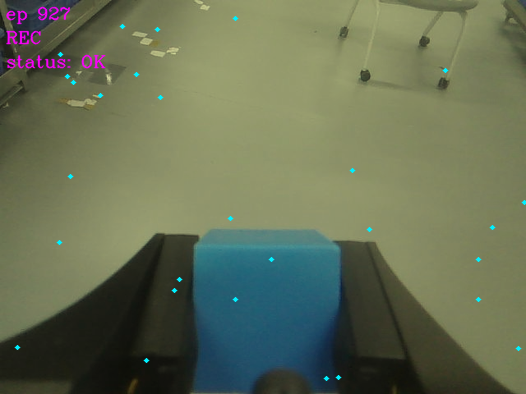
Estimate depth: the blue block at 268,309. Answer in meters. 0.10 m
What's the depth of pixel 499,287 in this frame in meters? 1.27 m
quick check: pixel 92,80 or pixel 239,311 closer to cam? Pixel 239,311
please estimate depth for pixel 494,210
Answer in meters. 1.50 m
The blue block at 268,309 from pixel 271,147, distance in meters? 1.53 m
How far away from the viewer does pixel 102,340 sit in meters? 0.07 m
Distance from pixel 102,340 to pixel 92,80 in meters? 1.92 m
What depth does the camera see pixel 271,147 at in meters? 1.62 m
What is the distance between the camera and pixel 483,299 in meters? 1.23 m
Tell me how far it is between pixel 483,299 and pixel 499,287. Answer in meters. 0.08 m
